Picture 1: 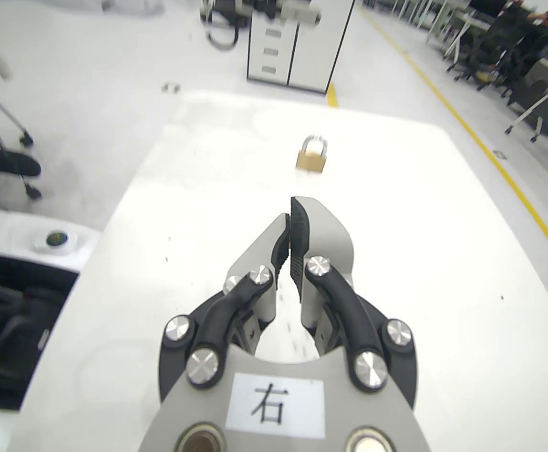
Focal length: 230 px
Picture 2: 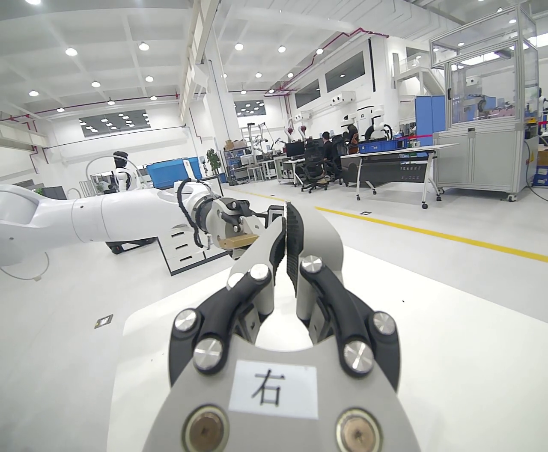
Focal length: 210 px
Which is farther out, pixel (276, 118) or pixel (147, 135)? Pixel (276, 118).
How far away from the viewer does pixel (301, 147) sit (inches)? 184.5 in.
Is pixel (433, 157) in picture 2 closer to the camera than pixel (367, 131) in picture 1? No.
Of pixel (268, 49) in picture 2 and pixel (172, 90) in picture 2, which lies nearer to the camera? Pixel (268, 49) in picture 2.
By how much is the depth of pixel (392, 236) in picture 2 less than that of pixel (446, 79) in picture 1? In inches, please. 33.6 in.
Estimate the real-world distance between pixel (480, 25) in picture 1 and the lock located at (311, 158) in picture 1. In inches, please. 174.0 in.
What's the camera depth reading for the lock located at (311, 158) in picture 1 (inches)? 13.6 in.
